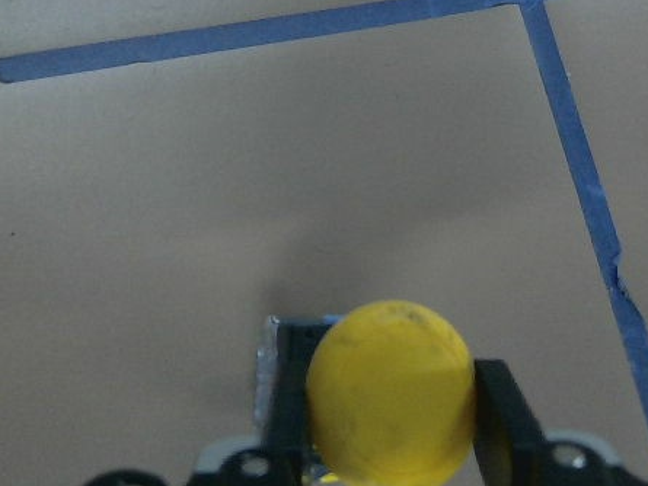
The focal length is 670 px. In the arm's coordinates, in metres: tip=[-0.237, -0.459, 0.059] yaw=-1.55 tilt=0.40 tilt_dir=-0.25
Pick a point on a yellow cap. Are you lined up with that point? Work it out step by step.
Yellow cap: at (390, 397)
Going straight down, the gripper lands at: (391, 410)
Offset right in the picture: about -0.004 m
Offset up in the picture: about 0.003 m
Picture right, in the arm's axes = (cos(yaw), sin(yaw)) = (cos(-1.55), sin(-1.55)) = (0.021, -1.000)
Picture up, in the arm's axes = (-sin(yaw), cos(yaw)) = (1.000, 0.021)
Move = offset right * picture right + offset up * picture up = -0.004 * (0.021, -1.000) + 0.003 * (1.000, 0.021) = (0.003, 0.004) m
Goal = tip + move = (-0.237, -0.459) + (0.003, 0.004) = (-0.234, -0.455) m
Distance to move = sqrt(0.003^2 + 0.004^2) = 0.005 m
Lined up (within 0.02 m)? 0.005 < 0.02, so yes
